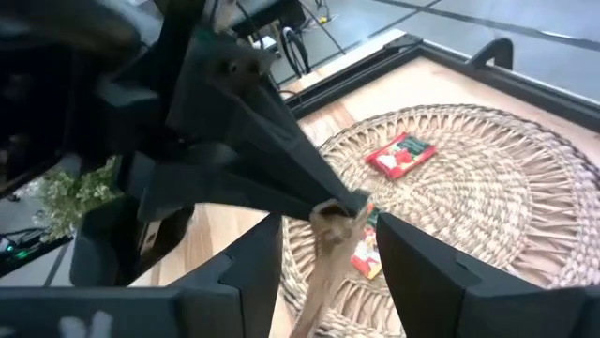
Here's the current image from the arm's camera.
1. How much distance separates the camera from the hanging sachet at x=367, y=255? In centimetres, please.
33.2 centimetres, roughly.
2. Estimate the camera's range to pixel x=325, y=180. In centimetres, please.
Maybe 11.7 centimetres.
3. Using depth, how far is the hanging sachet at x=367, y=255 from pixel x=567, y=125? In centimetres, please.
approx 28.6 centimetres
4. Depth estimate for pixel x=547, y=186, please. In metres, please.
Close to 0.309 metres.
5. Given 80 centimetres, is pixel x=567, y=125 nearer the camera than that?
Yes.
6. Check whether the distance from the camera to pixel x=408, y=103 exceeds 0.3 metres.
Yes.
